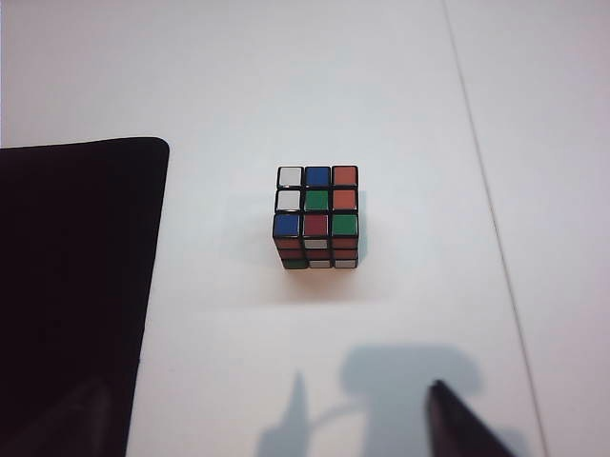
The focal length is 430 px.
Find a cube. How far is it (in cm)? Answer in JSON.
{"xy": [316, 233], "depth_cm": 28.3}
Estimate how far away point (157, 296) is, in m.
0.33
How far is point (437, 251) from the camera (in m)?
0.34
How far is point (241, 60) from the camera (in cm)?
44.1
